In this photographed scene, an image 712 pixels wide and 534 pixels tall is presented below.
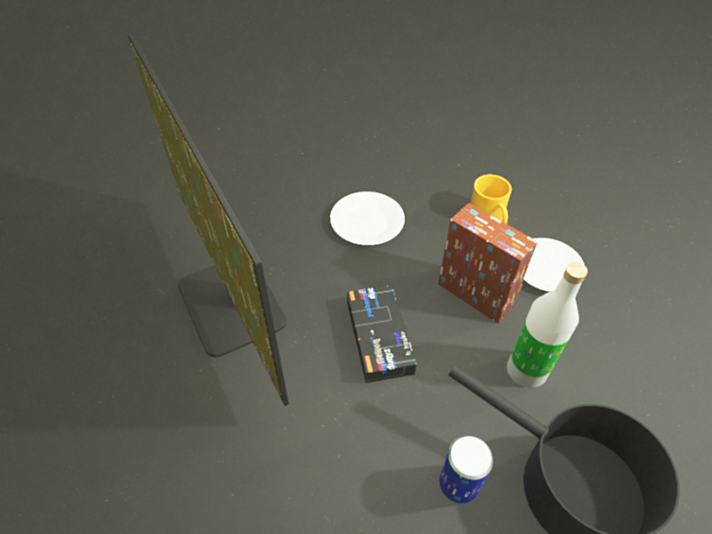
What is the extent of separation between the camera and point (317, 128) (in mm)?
1531

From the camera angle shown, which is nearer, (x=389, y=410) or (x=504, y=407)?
(x=504, y=407)

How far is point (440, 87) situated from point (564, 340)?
39.72 inches

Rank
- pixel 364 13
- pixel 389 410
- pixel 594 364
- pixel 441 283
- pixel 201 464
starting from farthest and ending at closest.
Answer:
pixel 364 13 → pixel 441 283 → pixel 594 364 → pixel 389 410 → pixel 201 464

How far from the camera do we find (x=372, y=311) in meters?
1.088

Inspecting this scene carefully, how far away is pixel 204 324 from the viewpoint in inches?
43.38

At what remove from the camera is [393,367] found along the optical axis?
1.010 metres

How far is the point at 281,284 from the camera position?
46.48 inches

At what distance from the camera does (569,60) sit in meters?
1.771

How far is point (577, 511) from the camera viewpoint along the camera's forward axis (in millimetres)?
885

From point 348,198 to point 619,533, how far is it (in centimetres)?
85.9

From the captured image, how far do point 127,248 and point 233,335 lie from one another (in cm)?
36.0

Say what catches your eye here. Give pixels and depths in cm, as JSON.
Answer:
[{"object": "monitor", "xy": [222, 246], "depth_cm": 86.1}, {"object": "box", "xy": [485, 262], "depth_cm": 103.4}, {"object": "can", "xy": [465, 469], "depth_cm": 80.9}, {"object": "mug", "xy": [492, 190], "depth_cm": 129.9}]

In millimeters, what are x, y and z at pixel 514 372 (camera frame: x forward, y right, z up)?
(1021, 294, -195)

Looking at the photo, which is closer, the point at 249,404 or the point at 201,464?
the point at 201,464

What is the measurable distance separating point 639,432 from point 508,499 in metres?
0.234

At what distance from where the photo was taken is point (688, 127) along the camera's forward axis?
5.070 ft

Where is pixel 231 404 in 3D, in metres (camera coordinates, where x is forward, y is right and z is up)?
(1.003, -0.226, -0.250)
